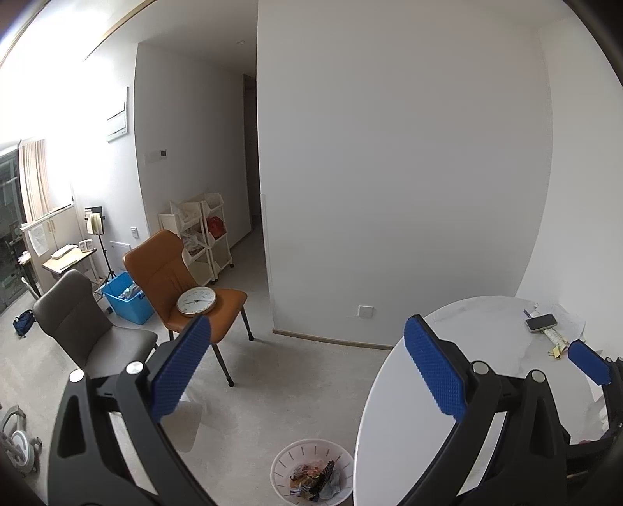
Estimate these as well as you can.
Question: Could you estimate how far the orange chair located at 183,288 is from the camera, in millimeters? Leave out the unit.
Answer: 1383

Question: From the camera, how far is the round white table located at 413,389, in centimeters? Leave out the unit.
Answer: 51.0

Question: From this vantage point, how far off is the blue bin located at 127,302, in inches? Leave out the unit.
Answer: 59.7

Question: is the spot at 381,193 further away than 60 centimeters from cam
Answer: Yes.

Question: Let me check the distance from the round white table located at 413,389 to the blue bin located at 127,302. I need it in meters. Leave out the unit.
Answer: 2.011

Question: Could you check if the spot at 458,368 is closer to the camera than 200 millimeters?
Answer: Yes.

